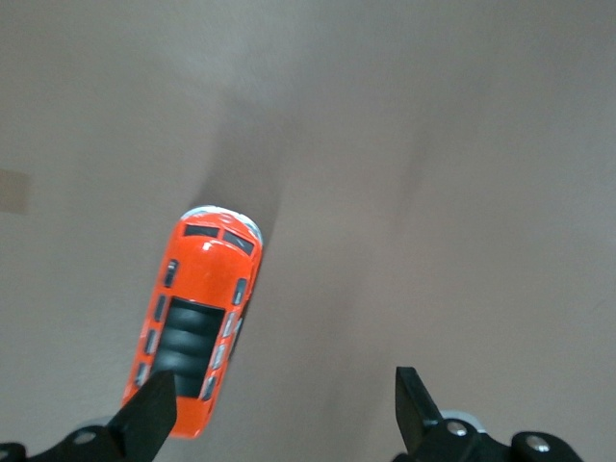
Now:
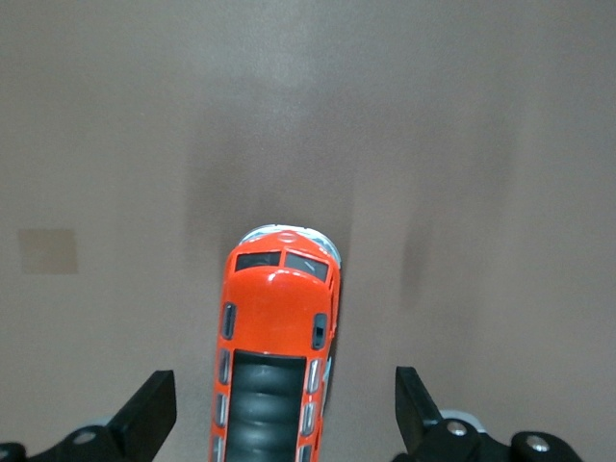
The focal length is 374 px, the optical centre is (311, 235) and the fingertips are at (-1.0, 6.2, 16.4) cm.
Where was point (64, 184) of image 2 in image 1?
[29, 134]
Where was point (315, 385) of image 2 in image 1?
[228, 332]
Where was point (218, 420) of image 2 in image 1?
[146, 350]
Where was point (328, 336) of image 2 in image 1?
[245, 295]
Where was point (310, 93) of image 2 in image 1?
[263, 109]
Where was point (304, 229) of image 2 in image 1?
[239, 215]
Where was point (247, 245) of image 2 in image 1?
[194, 219]
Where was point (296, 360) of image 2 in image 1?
[218, 310]
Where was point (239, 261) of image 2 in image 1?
[186, 229]
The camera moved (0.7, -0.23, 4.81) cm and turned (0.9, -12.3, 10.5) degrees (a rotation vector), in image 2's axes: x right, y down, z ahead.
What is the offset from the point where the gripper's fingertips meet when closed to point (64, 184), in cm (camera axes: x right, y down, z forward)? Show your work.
Match in image 1: (29, 134)
Lens distortion: small
With the camera's turn undone = (29, 134) rotated by (-0.9, 12.3, -10.5) degrees = (128, 192)
Parallax in x = 128 − 64 = 64 px
Pixels from centre = 128 − 311 = -183 px
Depth = (focal length × move right − pixels from centre × move ahead) ÷ parallax = (374 × 0.7 − (-183) × 4.81) ÷ 64 = (261.8 − (-880.23)) ÷ 64 = 1142.03 ÷ 64 = 17.8 cm
Right of the camera = (x − centre x) × depth ÷ focal length = (64 − 311) × 17.8 ÷ 374 = -11.8 cm
Down from the camera = (y − centre y) × depth ÷ focal length = (184 − 235) × 17.8 ÷ 374 = -2.4 cm
Offset = (right, down, depth) − fingertips = (-11.8, -2.4, 17.8) − (-1.0, 6.2, 16.4) = (-10.8, -8.6, 1.4) cm
Would the fingertips close on that exact spot? no
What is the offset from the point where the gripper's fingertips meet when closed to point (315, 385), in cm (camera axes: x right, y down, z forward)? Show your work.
Match in image 1: (228, 332)
Lens distortion: small
With the camera's turn undone = (228, 332) rotated by (-0.9, 12.3, -10.5) degrees = (328, 342)
Parallax in y = 342 − 385 = -43 px
Pixels from centre = 342 − 235 = 107 px
Depth = (focal length × move down − pixels from centre × move ahead) ÷ parallax = (374 × (-0.23) − 107 × 4.81) ÷ (-43) = (-86.02 − 514.67) ÷ (-43) = -600.69 ÷ (-43) = 14.0 cm
Right of the camera = (x − centre x) × depth ÷ focal length = (315 − 311) × 14.0 ÷ 374 = 0.1 cm
Down from the camera = (y − centre y) × depth ÷ focal length = (385 − 235) × 14.0 ÷ 374 = 5.6 cm
Offset = (right, down, depth) − fingertips = (0.1, 5.6, 14.0) − (-1.0, 6.2, 16.4) = (1.1, -0.6, -2.4) cm
Would the fingertips close on that exact spot? yes
